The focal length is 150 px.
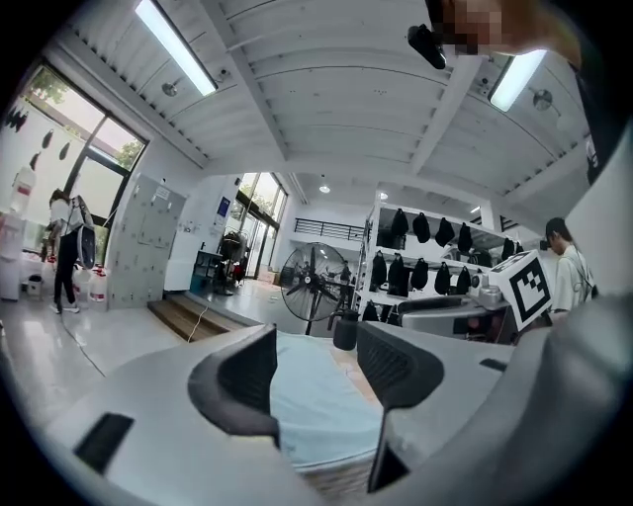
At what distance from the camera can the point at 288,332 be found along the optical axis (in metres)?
1.81

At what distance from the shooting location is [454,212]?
4003mm

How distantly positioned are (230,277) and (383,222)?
394.2 cm

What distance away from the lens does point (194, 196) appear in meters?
2.48

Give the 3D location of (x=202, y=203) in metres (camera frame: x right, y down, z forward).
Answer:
(-2.510, -1.034, 2.702)

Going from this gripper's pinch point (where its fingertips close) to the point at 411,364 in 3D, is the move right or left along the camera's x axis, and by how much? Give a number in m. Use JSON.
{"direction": "right", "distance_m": 0.030}

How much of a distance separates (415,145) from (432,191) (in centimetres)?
74.8

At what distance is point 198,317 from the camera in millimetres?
1648

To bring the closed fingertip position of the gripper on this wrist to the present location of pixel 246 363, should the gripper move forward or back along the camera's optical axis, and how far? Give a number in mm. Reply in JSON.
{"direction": "back", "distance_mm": 51}

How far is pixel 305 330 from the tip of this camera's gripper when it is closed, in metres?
2.20

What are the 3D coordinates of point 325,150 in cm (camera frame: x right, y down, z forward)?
(12.5, -152.8, 203.5)

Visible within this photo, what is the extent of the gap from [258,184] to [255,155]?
2.78m

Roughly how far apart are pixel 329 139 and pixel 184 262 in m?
3.12

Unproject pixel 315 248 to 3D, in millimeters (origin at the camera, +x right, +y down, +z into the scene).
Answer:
(-28, -20, 1557)

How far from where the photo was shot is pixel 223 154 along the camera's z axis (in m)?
2.36

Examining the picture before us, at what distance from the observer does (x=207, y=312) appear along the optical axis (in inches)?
72.37

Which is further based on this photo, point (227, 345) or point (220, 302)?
point (220, 302)

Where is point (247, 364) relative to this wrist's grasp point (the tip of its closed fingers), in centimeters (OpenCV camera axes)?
(-4.3, 0.3, -5.0)

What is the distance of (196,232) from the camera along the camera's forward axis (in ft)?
8.05

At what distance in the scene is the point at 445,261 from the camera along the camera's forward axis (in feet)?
3.62

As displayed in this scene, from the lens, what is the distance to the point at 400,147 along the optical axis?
5.369 ft

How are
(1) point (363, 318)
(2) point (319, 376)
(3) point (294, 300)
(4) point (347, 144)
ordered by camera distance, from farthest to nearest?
(4) point (347, 144) > (3) point (294, 300) > (1) point (363, 318) > (2) point (319, 376)

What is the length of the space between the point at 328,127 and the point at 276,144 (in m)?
0.76

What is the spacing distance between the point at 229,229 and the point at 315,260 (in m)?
3.61

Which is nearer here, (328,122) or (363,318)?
(363,318)

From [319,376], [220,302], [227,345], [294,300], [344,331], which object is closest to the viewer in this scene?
[227,345]

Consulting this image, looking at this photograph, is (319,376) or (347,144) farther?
(347,144)
